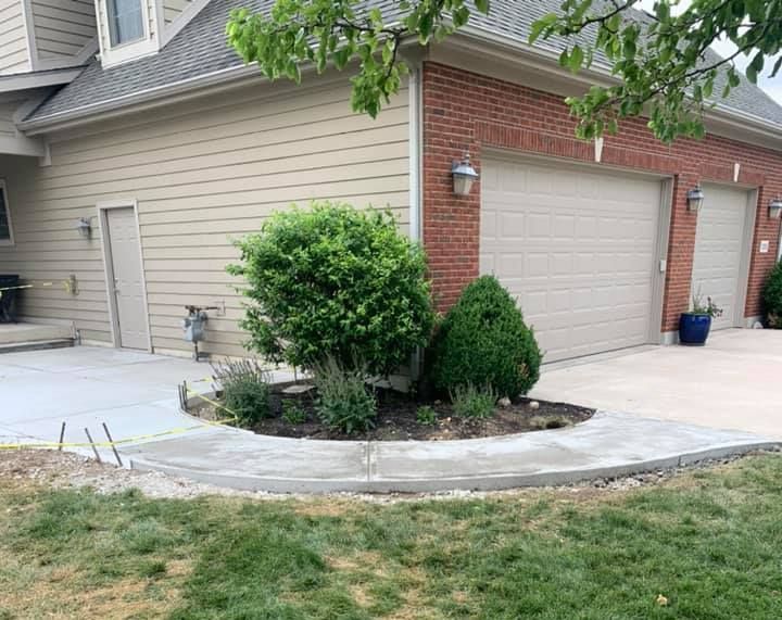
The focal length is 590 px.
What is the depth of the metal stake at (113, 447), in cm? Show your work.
Endpoints: (102, 421), (121, 467)
Actual span ~ 37.0 cm
Span in pixels = sqrt((121 - 102)**2 + (467 - 421)**2) = 50 px
Distance from the camera = focal length * actual span / span in pixels = 590 * 37.0 / 50 = 436.6 cm
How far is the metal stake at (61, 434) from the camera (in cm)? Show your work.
Endpoints: (63, 421), (59, 451)
Actual span ~ 23.5 cm
Span in pixels = sqrt((63 - 59)**2 + (451 - 421)**2) = 30 px
Distance from the camera = focal length * actual span / span in pixels = 590 * 23.5 / 30 = 462.2 cm
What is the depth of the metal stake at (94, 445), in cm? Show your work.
Endpoints: (85, 427), (100, 462)
Actual span ~ 28.0 cm
Span in pixels = sqrt((100 - 85)**2 + (462 - 427)**2) = 38 px
Distance from the camera = focal length * actual span / span in pixels = 590 * 28.0 / 38 = 434.7 cm
